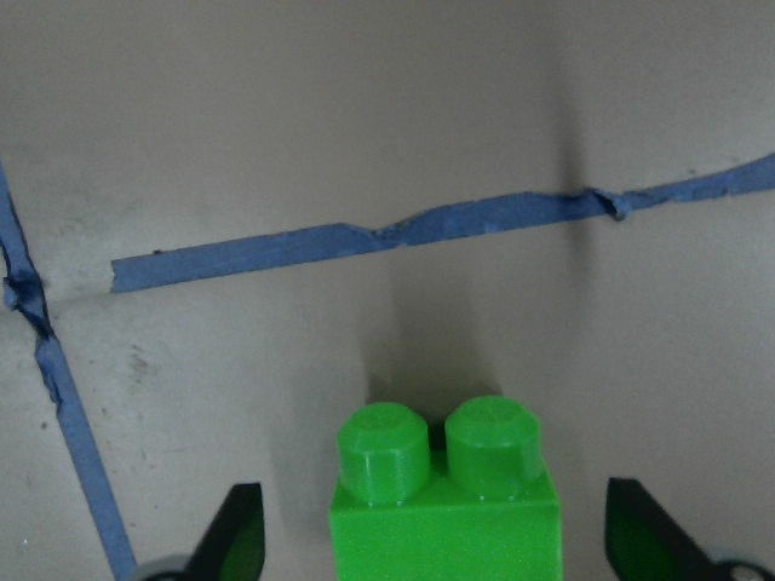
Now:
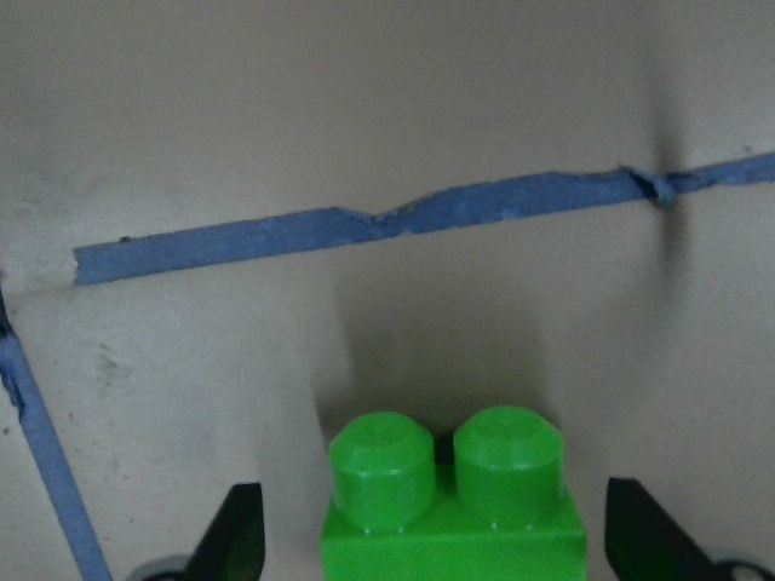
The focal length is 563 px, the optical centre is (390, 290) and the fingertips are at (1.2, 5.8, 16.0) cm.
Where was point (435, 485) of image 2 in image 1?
[429, 464]
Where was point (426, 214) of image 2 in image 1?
[420, 229]
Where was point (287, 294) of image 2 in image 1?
[299, 300]
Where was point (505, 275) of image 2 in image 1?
[488, 281]
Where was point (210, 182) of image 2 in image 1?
[232, 202]
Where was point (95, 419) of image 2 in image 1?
[125, 413]
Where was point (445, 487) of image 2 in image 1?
[437, 468]
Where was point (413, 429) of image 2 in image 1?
[409, 415]
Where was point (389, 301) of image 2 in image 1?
[387, 305]
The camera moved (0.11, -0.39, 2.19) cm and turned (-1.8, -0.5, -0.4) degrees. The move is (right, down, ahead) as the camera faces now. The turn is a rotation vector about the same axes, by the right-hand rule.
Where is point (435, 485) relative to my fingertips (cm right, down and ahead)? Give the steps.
Match in image 1: (429, 464)
Lens distortion: small
Corrected for the turn = (429, 464) rotated by (1.8, 0.5, 0.4) degrees = (432, 445)
Shift in y = 445 - 485 = -40 px
Pixels from centre = 445 - 290 = 155 px
Depth = (focal length * move down - pixels from centre * move ahead) / shift = (563 * (-0.39) - 155 * 2.19) / (-40) = (-219.57 - 339.45) / (-40) = -559.02 / (-40) = 14.0 cm
Right of the camera = (x - centre x) * depth / focal length = (435 - 390) * 14.0 / 563 = 1.1 cm
Down from the camera = (y - centre y) * depth / focal length = (485 - 290) * 14.0 / 563 = 4.8 cm
From the fingertips = (right, down, depth) - fingertips = (1.1, 4.8, 14.0) - (1.2, 5.8, 16.0) = (-0.1, -1.0, -2.0) cm
Between the fingers? maybe
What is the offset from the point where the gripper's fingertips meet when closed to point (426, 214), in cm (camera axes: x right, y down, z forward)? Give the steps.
Match in image 1: (420, 229)
Lens distortion: small
Corrected for the turn = (420, 229) rotated by (1.8, 0.5, 0.4) degrees = (426, 211)
Shift in y = 211 - 214 = -3 px, too small to triangulate
Depth by eye ~ 14.2 cm
Right of the camera = (x - centre x) * depth / focal length = (426 - 390) * 14.2 / 563 = 0.9 cm
Down from the camera = (y - centre y) * depth / focal length = (214 - 290) * 14.2 / 563 = -1.9 cm
From the fingertips = (right, down, depth) - fingertips = (0.9, -1.9, 14.2) - (1.2, 5.8, 16.0) = (-0.3, -7.7, -1.8) cm
Between the fingers? no
